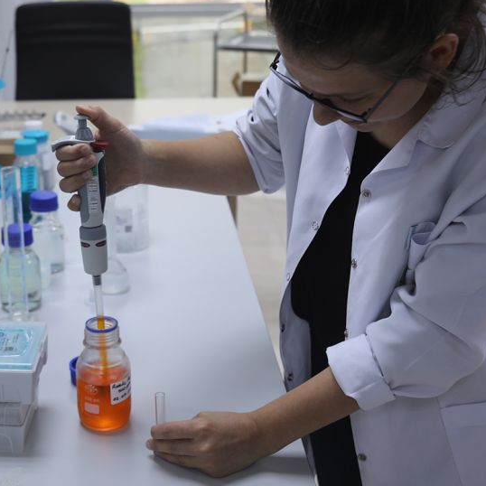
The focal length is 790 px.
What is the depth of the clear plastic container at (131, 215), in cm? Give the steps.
Opposite edges: (128, 188), (130, 253)
Real size ≈ 13.7 cm
Size in pixels = √((130 - 128)² + (253 - 188)²) = 65 px
Depth = focal length · real size / size in pixels = 790 · 13.7 / 65 = 166.5 cm
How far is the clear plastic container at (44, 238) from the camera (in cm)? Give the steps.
Opposite edges: (33, 192), (48, 285)
Real size ≈ 18.5 cm
Size in pixels = √((48 - 33)² + (285 - 192)²) = 94 px
Depth = focal length · real size / size in pixels = 790 · 18.5 / 94 = 155.5 cm
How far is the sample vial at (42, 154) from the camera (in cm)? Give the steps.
Opposite edges: (32, 128), (53, 186)
Real size ≈ 15.9 cm
Size in pixels = √((53 - 32)² + (186 - 128)²) = 62 px
Depth = focal length · real size / size in pixels = 790 · 15.9 / 62 = 202.6 cm
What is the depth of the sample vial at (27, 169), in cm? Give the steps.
Opposite edges: (27, 138), (27, 194)
Real size ≈ 12.7 cm
Size in pixels = 194 - 138 = 56 px
Depth = focal length · real size / size in pixels = 790 · 12.7 / 56 = 179.2 cm
